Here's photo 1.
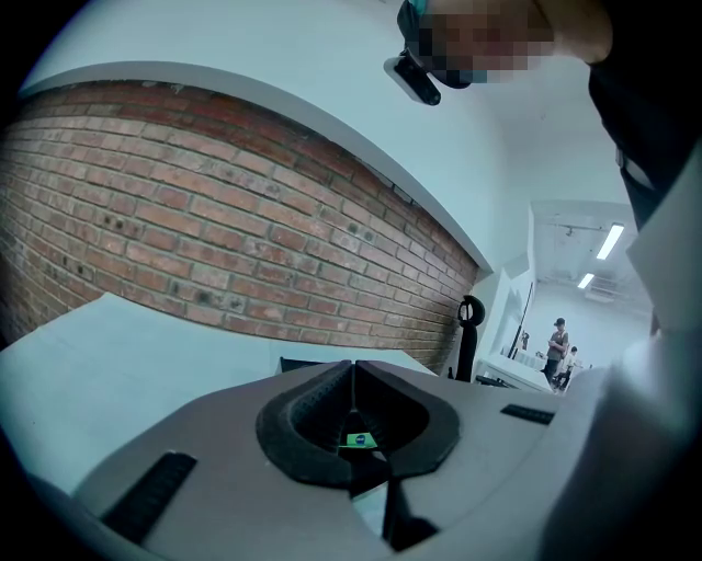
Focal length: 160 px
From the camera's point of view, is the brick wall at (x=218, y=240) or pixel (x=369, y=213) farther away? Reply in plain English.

Out of pixel (x=369, y=213) and the brick wall at (x=218, y=240), the one further from the camera is pixel (x=369, y=213).

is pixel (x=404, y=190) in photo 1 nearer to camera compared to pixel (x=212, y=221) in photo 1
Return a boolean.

False

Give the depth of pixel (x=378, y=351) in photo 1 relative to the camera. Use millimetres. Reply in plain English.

The distance between the lens and pixel (x=378, y=351) in photo 1 is 714 mm.

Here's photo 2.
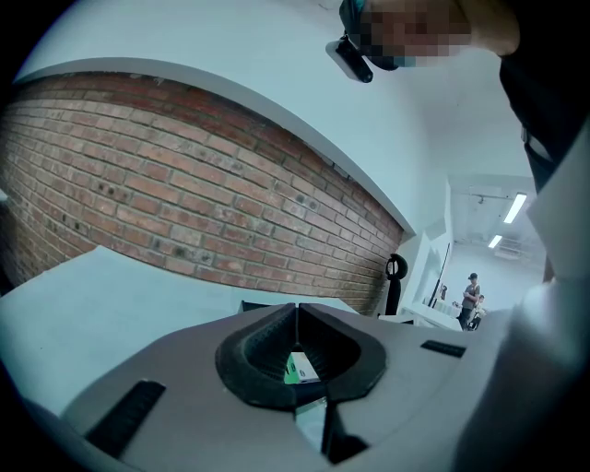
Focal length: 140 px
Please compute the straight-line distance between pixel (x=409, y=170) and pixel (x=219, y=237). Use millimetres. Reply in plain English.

The real-world distance between pixel (x=409, y=170) and pixel (x=219, y=237) is approximately 1254 mm.

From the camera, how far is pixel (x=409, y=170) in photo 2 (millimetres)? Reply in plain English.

The z-distance from the camera to pixel (x=409, y=170) in photo 2 is 795 mm.

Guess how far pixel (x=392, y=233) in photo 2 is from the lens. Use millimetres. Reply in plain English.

The depth of pixel (x=392, y=233) in photo 2 is 1018 mm.

